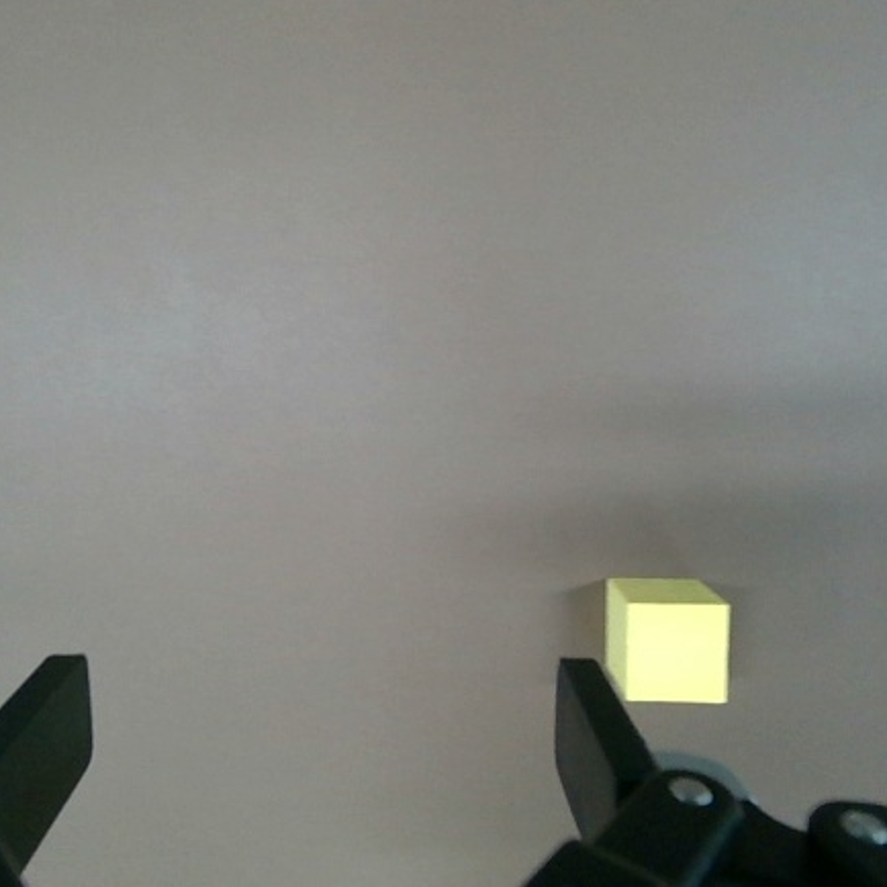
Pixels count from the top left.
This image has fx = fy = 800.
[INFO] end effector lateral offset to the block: 19.2 cm to the right.
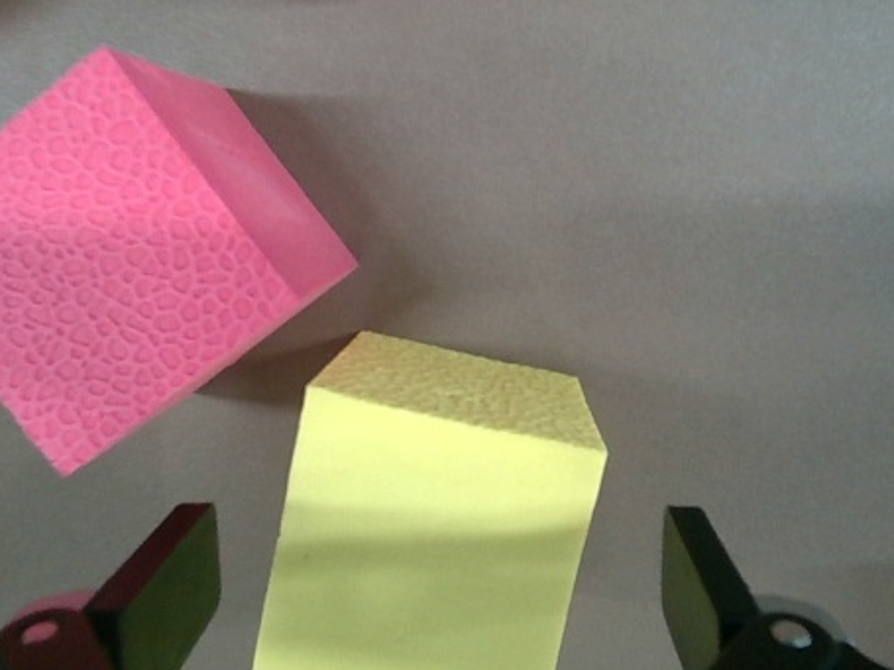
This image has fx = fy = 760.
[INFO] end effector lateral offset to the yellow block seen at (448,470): 0.3 cm to the right.
